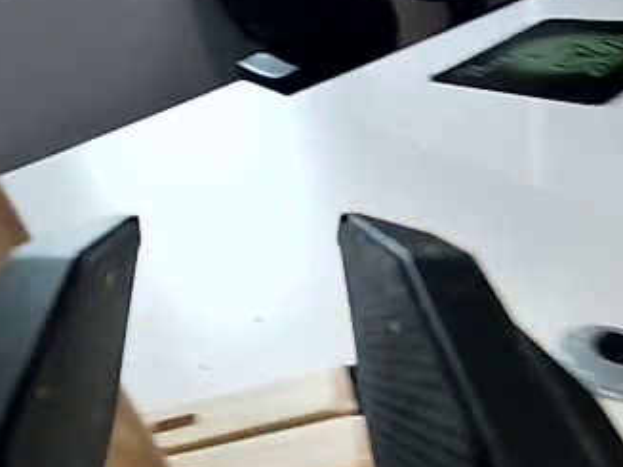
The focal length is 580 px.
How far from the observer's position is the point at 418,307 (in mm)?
71

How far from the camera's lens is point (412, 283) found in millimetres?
74

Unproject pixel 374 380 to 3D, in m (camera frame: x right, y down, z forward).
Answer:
(0.009, 0.021, 0.085)

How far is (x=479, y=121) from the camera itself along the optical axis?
2.248 ft

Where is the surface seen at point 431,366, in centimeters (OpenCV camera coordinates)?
(1.3, 1.5, 6.7)

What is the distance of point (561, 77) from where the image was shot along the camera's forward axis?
2.428 feet

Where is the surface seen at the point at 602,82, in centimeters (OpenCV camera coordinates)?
(32.4, -17.2, 70.9)

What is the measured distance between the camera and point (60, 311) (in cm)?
6.5

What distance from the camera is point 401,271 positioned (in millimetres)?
76

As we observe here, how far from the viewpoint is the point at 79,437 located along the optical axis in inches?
2.75

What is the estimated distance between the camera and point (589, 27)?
87.0cm

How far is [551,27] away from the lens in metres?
0.899

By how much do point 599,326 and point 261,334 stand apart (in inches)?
8.43
